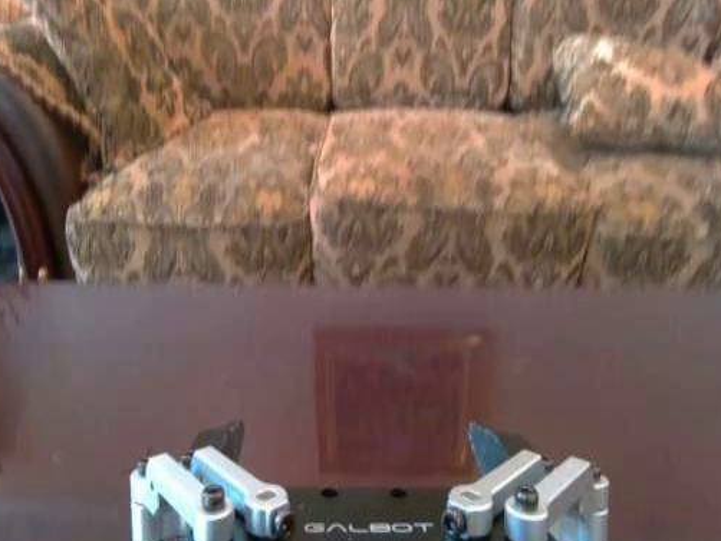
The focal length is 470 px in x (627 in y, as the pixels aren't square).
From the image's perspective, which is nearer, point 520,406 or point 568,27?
point 520,406

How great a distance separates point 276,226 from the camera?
0.945m

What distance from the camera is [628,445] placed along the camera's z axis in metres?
0.408

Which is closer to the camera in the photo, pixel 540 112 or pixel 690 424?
pixel 690 424

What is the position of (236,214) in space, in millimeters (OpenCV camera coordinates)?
(-255, -85, 944)

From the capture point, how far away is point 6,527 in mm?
327

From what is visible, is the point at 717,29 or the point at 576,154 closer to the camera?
the point at 576,154

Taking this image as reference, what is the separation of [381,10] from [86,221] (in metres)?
0.917

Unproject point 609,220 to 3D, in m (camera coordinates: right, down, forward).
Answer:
(0.482, -0.072, 0.940)

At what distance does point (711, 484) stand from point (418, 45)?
1.200 metres

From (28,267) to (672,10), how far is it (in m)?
1.742

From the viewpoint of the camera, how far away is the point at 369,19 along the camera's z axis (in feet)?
4.572

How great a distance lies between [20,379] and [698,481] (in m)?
0.620

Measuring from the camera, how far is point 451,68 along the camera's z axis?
1414 mm

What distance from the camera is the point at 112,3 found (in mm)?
1110

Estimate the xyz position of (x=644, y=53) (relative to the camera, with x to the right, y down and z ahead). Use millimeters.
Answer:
(691, -397, 1195)

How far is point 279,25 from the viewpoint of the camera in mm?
1395

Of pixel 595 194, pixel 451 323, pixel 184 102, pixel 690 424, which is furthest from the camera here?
pixel 184 102

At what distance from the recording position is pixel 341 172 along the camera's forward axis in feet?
3.266

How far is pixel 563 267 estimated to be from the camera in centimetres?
94.3

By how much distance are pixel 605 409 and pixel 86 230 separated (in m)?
0.964

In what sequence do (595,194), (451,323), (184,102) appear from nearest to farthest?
(451,323) < (595,194) < (184,102)

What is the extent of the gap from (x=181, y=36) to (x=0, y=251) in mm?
672
